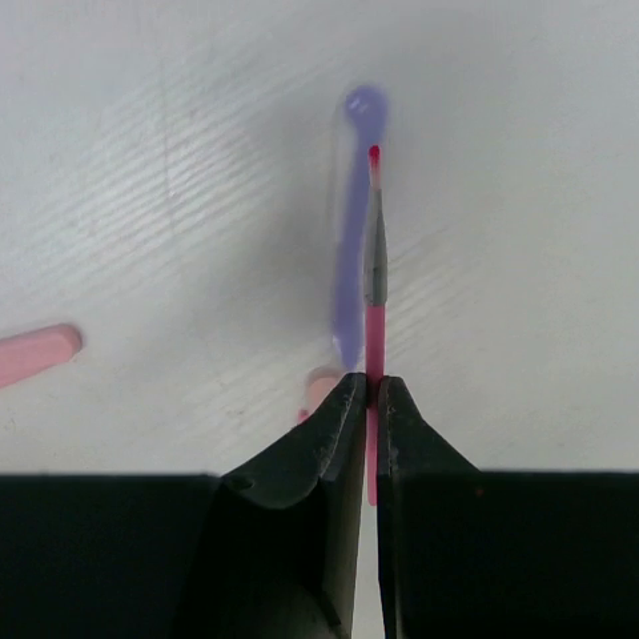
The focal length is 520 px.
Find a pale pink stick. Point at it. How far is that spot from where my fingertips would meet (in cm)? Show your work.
Where the fingertips would meet: at (374, 388), depth ≈ 14.9 cm
Pale pink stick: at (20, 360), depth ≈ 18.2 cm
Forward = object depth − fingertip depth = 18.2 − 14.9 = 3.3 cm
Right of the fingertips ≈ -12.7 cm
Down from the fingertips ≈ -0.6 cm
Total distance = √(forward² + right² + down²) = √(3.3² + (-12.7)² + (-0.6)²) = 13.1 cm
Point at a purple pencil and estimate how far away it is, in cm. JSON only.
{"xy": [350, 253], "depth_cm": 19.4}
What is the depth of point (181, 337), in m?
0.192
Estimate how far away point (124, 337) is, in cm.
18.8
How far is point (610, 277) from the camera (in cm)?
22.0
